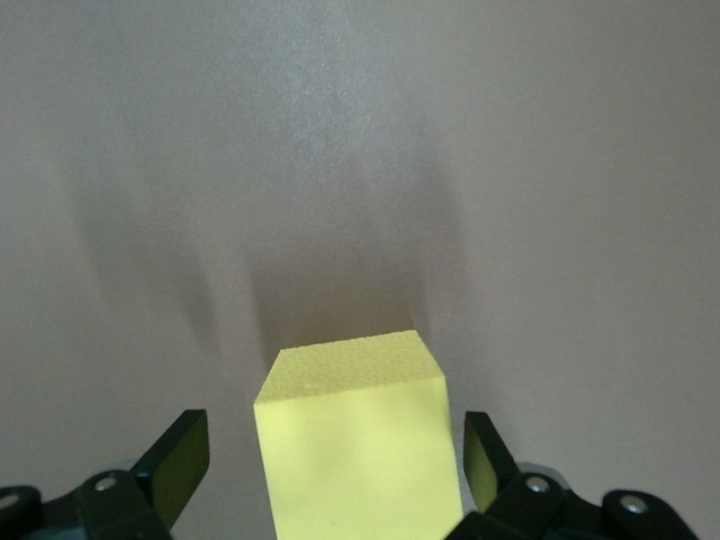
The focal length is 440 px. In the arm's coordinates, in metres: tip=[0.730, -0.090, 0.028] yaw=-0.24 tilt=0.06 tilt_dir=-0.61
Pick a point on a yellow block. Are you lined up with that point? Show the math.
Yellow block: pixel (353, 413)
Spot straight below the gripper: (336, 439)
Error right in the picture: about 0.007 m
Error up in the picture: about 0.022 m
Picture right, in the arm's axes = (cos(yaw), sin(yaw)) = (cos(-0.24), sin(-0.24)) = (0.971, -0.238)
Picture up, in the arm's axes = (-sin(yaw), cos(yaw)) = (0.238, 0.971)
Move = error right * picture right + error up * picture up = 0.007 * (0.971, -0.238) + 0.022 * (0.238, 0.971) = (0.012, 0.020) m
Target = tip + move = (0.730, -0.090) + (0.012, 0.020) = (0.742, -0.070) m
Distance to move = sqrt(0.012^2 + 0.020^2) = 0.023 m
Lined up (within 0.02 m)? 0.023 >= 0.02, so no
